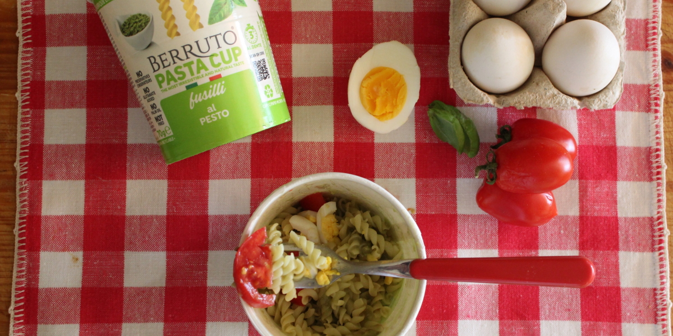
dist the red tomato @ (517, 205) to the metal fork @ (467, 268)? Answer in mm. Answer in JSON. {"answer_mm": 81}
Can the hand, opened 39 mm, get around the tomato slice @ (253, 270)? Answer in JSON. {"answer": true}
Report the longest visible dimension of the tomato slice @ (253, 270). Answer in mm. Answer in JSON. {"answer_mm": 37}
Could you estimate how far the tomato slice @ (253, 270) is from the camera? Answer in mm. Answer in JSON. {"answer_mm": 284}
Actual length of the red tomato @ (517, 205), please. Answer in mm. Answer in JSON. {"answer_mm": 49}
